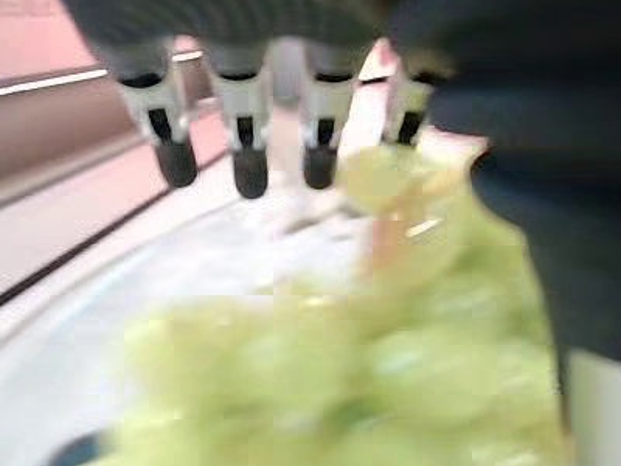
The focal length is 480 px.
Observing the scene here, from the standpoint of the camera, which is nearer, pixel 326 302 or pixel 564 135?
pixel 564 135

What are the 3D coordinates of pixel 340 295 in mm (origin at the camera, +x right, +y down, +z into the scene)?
(7, 15, 117)

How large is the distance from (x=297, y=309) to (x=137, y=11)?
0.219 feet

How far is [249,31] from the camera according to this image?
0.287ft

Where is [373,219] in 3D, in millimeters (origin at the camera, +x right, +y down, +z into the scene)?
(17, -3, 133)

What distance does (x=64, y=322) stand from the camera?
241 millimetres

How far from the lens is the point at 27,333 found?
232 mm

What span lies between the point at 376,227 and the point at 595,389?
2.92 inches

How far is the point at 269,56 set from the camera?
0.110m

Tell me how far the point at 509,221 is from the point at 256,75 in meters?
0.076

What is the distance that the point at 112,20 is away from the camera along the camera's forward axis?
0.277 ft

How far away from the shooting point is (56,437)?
0.550 feet

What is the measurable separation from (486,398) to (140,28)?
0.102m

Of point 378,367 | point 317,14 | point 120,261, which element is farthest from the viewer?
point 120,261

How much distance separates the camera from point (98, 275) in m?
0.284

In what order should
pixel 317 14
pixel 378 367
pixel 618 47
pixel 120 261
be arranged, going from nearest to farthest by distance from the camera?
pixel 618 47, pixel 317 14, pixel 378 367, pixel 120 261

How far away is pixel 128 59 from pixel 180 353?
0.063 meters

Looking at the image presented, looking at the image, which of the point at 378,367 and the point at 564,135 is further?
the point at 378,367

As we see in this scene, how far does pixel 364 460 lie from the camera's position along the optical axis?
0.105m

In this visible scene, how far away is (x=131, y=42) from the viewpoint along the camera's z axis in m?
0.092

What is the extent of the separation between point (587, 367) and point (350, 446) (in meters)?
0.066

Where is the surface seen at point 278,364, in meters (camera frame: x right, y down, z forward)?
(-0.009, 0.037, 0.133)
